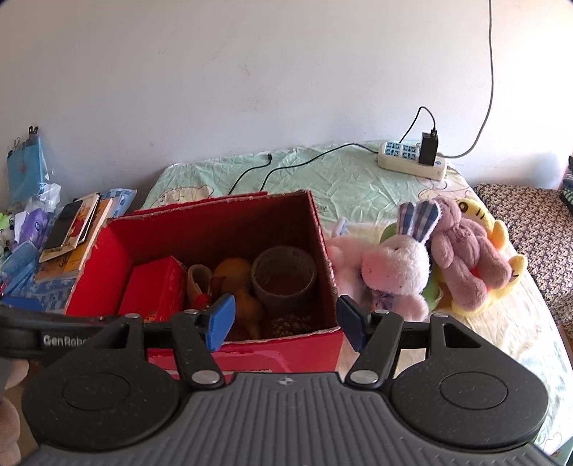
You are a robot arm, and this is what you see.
**Question:** How far does the spot at pixel column 123, row 148 lie from the point of view of this shot?
[1] 290 mm
[2] 2534 mm
[3] 1231 mm
[4] 598 mm
**Answer:** 4

**Question:** What's farther from the viewpoint: the bed near column 323, row 176 or the plush toys near column 425, row 266?
[1] the bed
[2] the plush toys
**Answer:** 1

**Question:** Which one's further back, the spot at pixel column 136, row 179 or the spot at pixel column 225, row 188?
[1] the spot at pixel column 136, row 179
[2] the spot at pixel column 225, row 188
**Answer:** 1

**Question:** How far is the spot at pixel column 402, row 126 from me, looking through this camera?
[1] 573 mm
[2] 1041 mm
**Answer:** 1

**Question:** Distance of the spot at pixel column 141, row 129 from the lens?
[1] 162 mm
[2] 304 mm
[3] 569 mm
**Answer:** 3

